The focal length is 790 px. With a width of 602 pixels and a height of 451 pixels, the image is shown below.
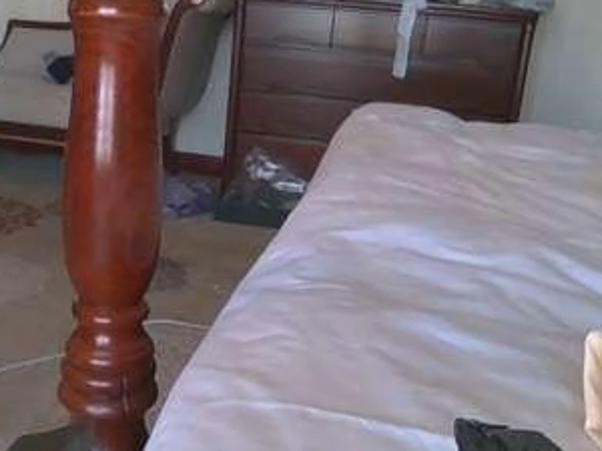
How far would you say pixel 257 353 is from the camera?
0.50 metres

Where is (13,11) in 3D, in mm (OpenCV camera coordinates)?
(-1413, -1055, 3808)

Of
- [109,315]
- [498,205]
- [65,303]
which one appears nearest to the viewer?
[109,315]

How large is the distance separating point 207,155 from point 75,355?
3.10m

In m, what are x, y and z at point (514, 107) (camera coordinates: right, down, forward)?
(0.829, -0.460, 3.185)

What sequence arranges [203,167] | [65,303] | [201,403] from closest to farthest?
[201,403] < [65,303] < [203,167]

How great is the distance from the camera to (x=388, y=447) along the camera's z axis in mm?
399

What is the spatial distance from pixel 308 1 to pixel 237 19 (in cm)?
29.1

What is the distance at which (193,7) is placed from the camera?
2.97m

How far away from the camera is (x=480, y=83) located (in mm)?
3178

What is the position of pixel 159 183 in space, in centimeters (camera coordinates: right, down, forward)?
(-13.8, -4.1, 76.4)

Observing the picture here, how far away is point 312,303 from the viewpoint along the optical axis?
23.64 inches

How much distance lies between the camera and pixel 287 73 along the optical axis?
3.25 metres

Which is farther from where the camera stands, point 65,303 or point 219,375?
point 65,303

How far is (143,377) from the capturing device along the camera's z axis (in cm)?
78.8

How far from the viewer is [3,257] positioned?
2428mm

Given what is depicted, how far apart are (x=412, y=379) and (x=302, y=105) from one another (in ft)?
9.35

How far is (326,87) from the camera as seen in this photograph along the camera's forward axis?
3.24 meters

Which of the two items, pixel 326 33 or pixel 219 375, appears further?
pixel 326 33

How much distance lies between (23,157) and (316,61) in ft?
5.11

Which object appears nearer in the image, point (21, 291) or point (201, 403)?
point (201, 403)

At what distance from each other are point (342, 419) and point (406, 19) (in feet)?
9.32

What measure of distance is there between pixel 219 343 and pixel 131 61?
1.005 ft
